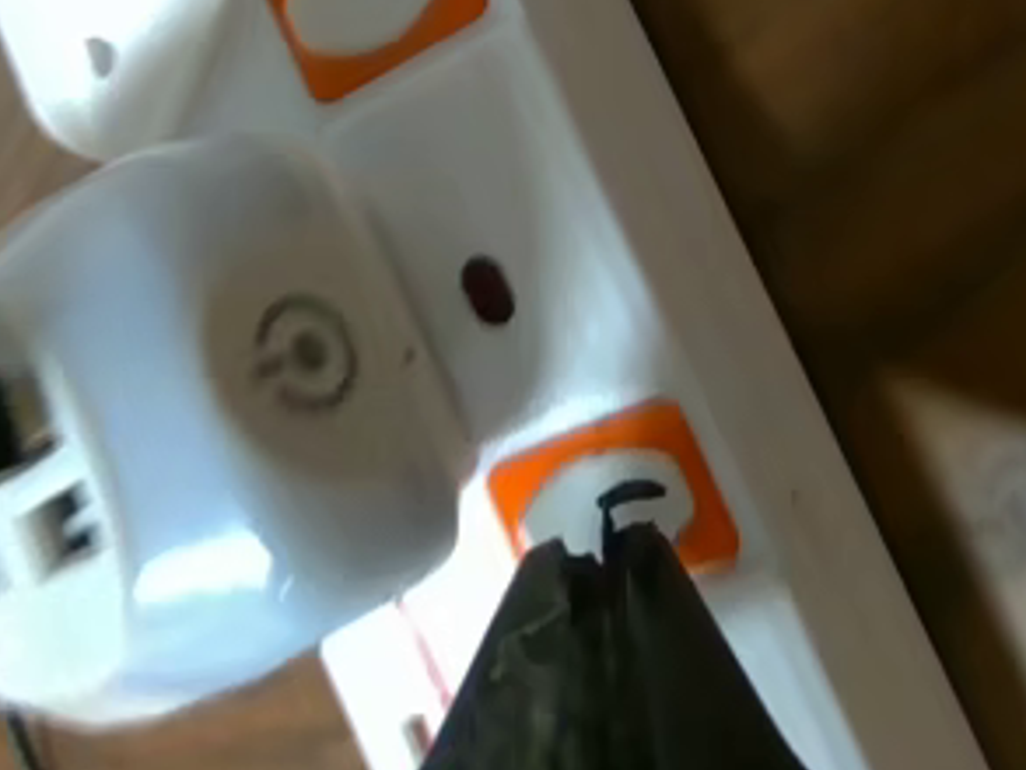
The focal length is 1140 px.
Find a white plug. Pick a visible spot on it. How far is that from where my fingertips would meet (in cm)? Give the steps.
Where the fingertips would meet: at (554, 635), depth ~ 9.5 cm
White plug: at (229, 505), depth ~ 8.5 cm
Forward = object depth - fingertip depth = 8.5 - 9.5 = -1.0 cm
Right of the fingertips ~ -2.4 cm
Down from the fingertips ~ -1.3 cm
Distance = sqrt(forward**2 + right**2 + down**2) = sqrt((-1.0)**2 + (-2.4)**2 + (-1.3)**2) = 2.9 cm
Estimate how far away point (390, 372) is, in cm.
9.6
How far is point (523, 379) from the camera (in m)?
0.11
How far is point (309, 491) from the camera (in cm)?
8.7
